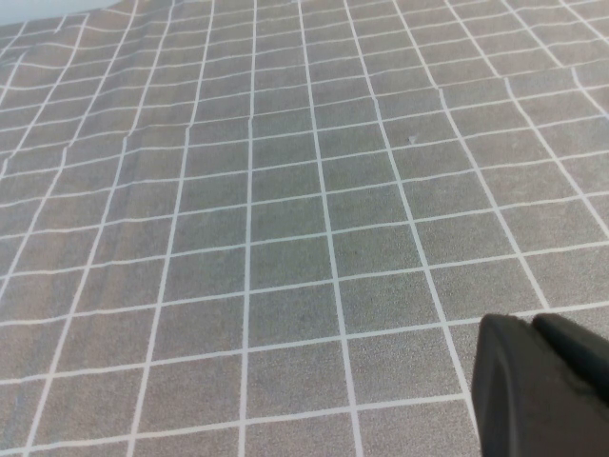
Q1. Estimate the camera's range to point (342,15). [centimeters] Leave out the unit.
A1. 60

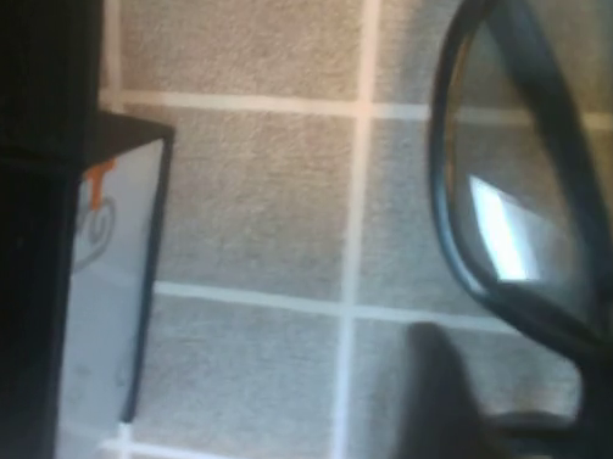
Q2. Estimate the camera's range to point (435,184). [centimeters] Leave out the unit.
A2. 14

